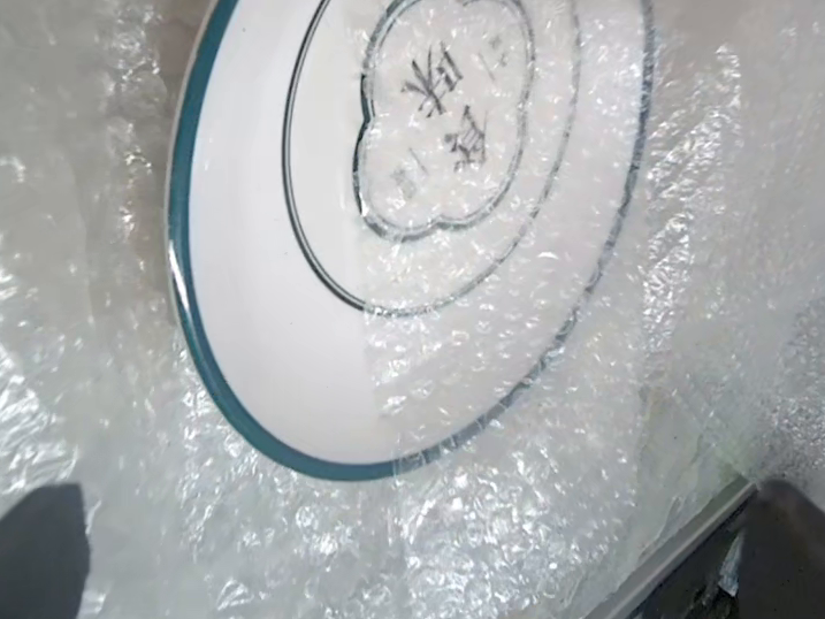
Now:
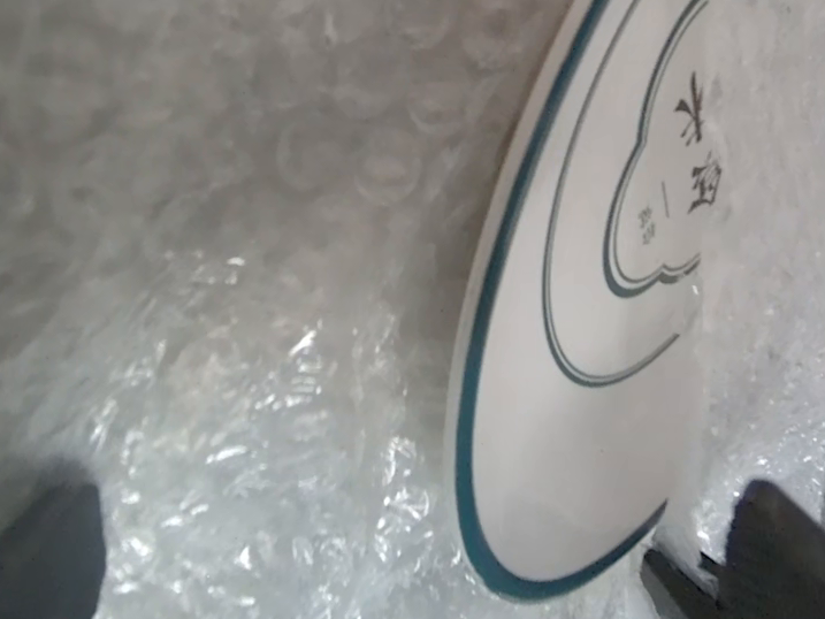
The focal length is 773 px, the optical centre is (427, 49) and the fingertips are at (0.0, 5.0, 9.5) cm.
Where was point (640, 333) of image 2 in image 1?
[432, 272]
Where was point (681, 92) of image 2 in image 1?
[405, 75]
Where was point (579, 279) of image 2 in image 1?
[337, 228]
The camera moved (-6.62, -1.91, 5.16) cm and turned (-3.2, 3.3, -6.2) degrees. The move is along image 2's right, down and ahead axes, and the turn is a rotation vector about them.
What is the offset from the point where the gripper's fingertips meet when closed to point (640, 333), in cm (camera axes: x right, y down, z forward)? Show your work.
Same point in image 1: (432, 272)
Lens distortion: small
Corrected for the turn = (432, 272) rotated by (3.2, -3.3, 6.2) degrees = (366, 223)
Parallax in x = 366 − 640 = -274 px
Pixels from centre = 366 − 427 = -61 px
Depth = (focal length × move right − pixels from centre × move ahead) / parallax = (773 × (-6.62) − (-61) × 5.16) / (-274) = (-5117.26 − (-314.76)) / (-274) = -4802.5 / (-274) = 17.5 cm
Right of the camera ≈ 4.8 cm
Down from the camera ≈ 6.0 cm
From the fingertips = (right, down, depth) − fingertips = (4.8, 6.0, 17.5) − (0.0, 5.0, 9.5) = (4.8, 1.0, 8.0) cm
Between the fingers? no
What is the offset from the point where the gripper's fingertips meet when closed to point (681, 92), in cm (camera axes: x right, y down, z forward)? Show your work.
Same point in image 1: (405, 75)
Lens distortion: small
Corrected for the turn = (405, 75) rotated by (3.2, -3.3, 6.2) degrees = (360, 27)
Parallax in x = 360 − 681 = -321 px
Pixels from centre = 360 − 427 = -67 px
Depth = (focal length × move right − pixels from centre × move ahead) / parallax = (773 × (-6.62) − (-67) × 5.16) / (-321) = (-5117.26 − (-345.72)) / (-321) = -4771.54 / (-321) = 14.9 cm
Right of the camera = (x − centre x) × depth / focal length = (681 − 427) × 14.9 / 773 = 4.9 cm
Down from the camera = (y − centre y) × depth / focal length = (92 − 49) × 14.9 / 773 = 0.8 cm
From the fingertips = (right, down, depth) − fingertips = (4.9, 0.8, 14.9) − (0.0, 5.0, 9.5) = (4.9, -4.2, 5.4) cm
Between the fingers? no
